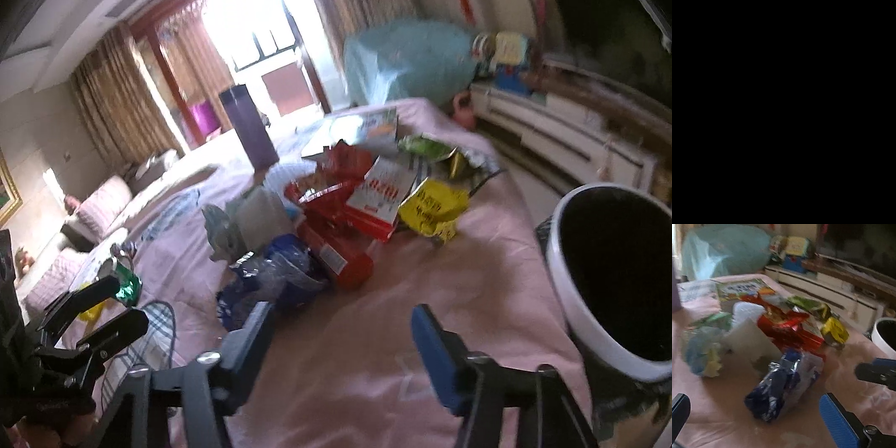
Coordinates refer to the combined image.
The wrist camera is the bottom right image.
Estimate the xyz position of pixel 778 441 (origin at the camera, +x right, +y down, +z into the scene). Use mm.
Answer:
(-2, 116, 163)

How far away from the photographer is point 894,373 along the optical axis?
0.133 meters

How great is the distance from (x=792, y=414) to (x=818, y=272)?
1.316 m

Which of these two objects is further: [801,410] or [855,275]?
[855,275]

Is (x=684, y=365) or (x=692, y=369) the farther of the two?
(x=684, y=365)

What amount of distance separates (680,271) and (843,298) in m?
2.044

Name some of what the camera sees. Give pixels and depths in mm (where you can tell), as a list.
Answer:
- crumpled blue-yellow wad [703,351]: 207 mm
- yellow bag [835,329]: 301 mm
- blue foil bag [784,387]: 185 mm
- pink tablecloth [734,436]: 160 mm
- TV [886,235]
- picture book [745,290]: 456 mm

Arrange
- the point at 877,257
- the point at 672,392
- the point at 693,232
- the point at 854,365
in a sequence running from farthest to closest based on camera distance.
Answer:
1. the point at 693,232
2. the point at 877,257
3. the point at 854,365
4. the point at 672,392

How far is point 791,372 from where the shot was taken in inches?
7.56

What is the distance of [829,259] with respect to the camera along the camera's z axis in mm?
1429

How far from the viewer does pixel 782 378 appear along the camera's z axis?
18.7cm

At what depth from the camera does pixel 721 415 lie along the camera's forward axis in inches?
7.10

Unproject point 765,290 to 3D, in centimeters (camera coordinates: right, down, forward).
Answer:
(-4.8, -12.7, 46.4)

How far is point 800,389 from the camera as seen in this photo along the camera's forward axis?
0.192m

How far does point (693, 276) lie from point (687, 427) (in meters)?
2.053

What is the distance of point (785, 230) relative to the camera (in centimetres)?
166.8

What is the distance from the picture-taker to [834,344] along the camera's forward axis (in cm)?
32.5

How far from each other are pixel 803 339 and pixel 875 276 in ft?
3.903
